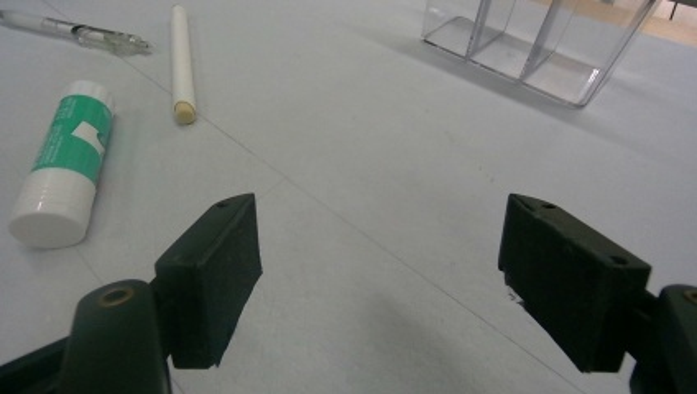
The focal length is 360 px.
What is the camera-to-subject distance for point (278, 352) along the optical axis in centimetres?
13.2

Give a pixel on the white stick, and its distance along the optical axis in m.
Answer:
(181, 63), 0.237 m

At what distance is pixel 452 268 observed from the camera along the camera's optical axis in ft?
0.509

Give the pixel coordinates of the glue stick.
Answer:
(63, 164)

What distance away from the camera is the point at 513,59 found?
0.837 ft

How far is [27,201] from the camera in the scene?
145 millimetres

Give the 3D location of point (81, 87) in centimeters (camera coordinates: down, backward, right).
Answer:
(-6.0, -19.5, -14.6)

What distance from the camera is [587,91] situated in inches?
9.11

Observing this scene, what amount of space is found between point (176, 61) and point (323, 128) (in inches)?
4.52

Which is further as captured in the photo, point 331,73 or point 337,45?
point 337,45

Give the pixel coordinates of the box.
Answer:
(535, 41)

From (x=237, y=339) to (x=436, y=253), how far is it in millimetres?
90

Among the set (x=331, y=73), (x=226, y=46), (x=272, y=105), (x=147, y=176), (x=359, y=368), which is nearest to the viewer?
(x=359, y=368)

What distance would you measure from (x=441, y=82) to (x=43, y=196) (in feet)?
0.743

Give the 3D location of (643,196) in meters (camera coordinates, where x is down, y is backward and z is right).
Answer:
(0.000, -0.182, 0.152)

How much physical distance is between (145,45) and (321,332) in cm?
25.1

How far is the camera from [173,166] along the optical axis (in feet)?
0.627

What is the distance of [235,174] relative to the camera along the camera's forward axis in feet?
0.617

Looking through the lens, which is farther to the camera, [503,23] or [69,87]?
[503,23]

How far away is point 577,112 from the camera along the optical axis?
0.736 ft
